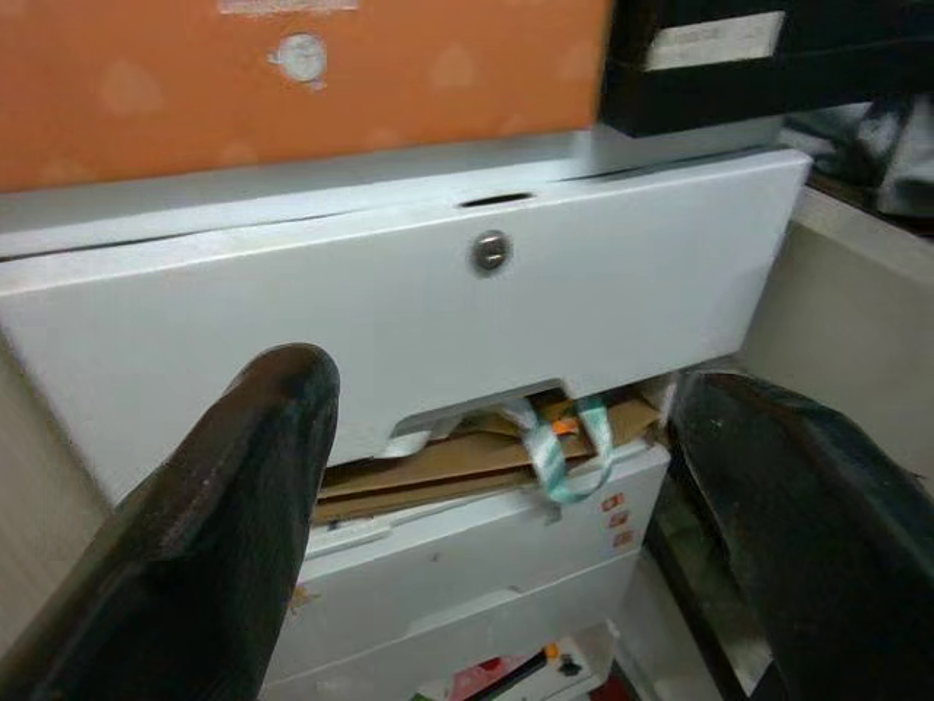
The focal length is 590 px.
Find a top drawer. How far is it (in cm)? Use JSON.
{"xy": [631, 281], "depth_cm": 35.3}
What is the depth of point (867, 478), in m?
0.064
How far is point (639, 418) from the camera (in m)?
0.494
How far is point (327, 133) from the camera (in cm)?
25.0
